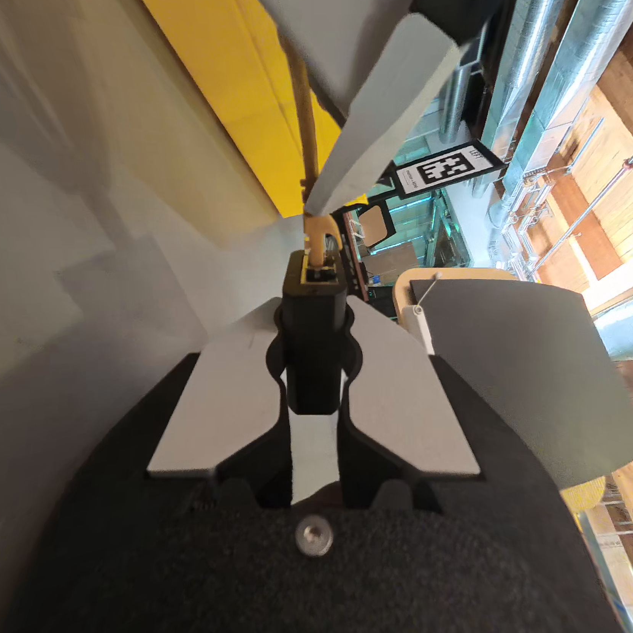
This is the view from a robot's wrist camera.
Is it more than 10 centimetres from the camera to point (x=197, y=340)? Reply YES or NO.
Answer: YES.
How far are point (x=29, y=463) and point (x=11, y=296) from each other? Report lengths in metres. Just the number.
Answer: 0.042
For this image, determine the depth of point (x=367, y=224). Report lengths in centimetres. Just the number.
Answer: 291.8
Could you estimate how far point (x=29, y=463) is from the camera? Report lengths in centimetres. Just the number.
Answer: 7.4
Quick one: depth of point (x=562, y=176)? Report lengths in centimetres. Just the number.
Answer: 399.7
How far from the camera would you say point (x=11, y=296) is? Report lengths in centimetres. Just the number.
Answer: 8.0
